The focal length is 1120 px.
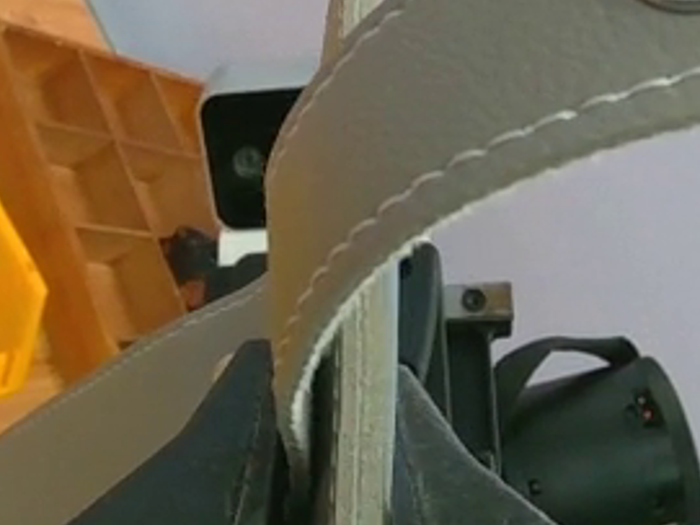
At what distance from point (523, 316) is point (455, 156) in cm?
86.9

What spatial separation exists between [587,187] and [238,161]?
644mm

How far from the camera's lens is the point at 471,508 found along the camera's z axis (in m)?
0.093

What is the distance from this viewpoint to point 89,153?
840mm

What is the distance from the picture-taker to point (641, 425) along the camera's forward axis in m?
0.334

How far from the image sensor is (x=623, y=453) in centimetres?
33.1

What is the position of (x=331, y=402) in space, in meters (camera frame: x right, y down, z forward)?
(-0.002, 0.013, 0.101)

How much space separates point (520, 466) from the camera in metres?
0.330

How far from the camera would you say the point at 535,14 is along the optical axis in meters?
0.076

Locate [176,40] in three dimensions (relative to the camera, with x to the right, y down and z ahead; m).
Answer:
(-0.166, -0.212, 1.060)

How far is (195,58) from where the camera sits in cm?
105.2

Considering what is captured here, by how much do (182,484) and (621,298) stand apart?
2.734 feet

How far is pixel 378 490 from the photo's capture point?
0.098 m

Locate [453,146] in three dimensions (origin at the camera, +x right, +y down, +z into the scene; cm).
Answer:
(0.7, -0.8, 7.8)

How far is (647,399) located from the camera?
0.339m
